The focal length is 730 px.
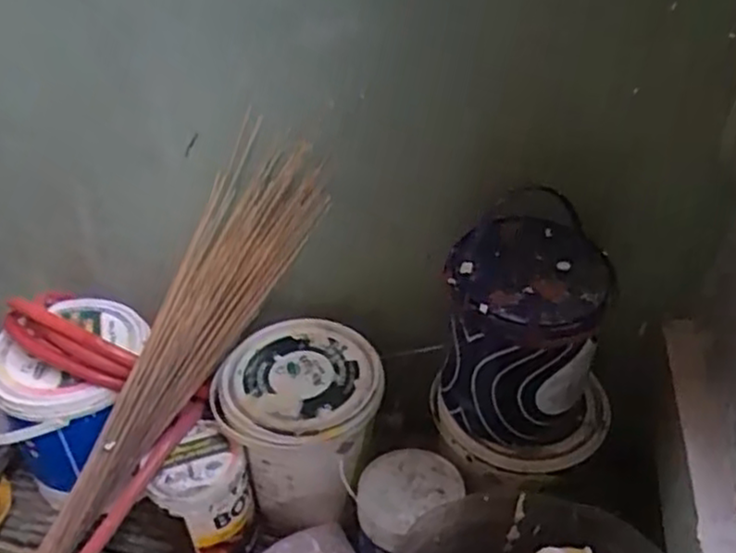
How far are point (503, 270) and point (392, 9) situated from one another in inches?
11.11

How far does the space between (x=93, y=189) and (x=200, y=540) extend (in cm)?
40.9

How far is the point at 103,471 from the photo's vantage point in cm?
74.5

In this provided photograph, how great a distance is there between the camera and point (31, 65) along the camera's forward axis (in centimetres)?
77.5

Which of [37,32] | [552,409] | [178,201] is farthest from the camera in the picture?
[178,201]

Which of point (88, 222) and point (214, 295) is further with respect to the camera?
point (88, 222)

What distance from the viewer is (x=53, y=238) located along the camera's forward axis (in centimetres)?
89.8

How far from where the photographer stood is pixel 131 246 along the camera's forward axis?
893 millimetres

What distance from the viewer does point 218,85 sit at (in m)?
0.775

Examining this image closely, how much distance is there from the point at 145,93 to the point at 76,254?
0.819 feet

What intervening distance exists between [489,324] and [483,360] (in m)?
0.049

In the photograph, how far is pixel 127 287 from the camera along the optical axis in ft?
3.089

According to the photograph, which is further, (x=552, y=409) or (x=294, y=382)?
(x=294, y=382)

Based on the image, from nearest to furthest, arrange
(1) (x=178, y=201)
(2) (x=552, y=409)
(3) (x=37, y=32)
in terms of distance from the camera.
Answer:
(2) (x=552, y=409) → (3) (x=37, y=32) → (1) (x=178, y=201)

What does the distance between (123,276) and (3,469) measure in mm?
274

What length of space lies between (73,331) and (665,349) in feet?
2.107

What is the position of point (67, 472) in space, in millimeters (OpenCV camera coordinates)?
(-338, 221, 817)

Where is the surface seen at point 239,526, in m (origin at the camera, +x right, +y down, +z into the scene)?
(-0.139, 0.270, 0.778)

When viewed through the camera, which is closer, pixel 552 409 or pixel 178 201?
pixel 552 409

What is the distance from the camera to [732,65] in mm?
621

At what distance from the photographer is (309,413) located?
752 millimetres

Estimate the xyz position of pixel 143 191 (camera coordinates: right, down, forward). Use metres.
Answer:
(-0.253, -0.095, 0.835)

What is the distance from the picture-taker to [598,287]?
636mm
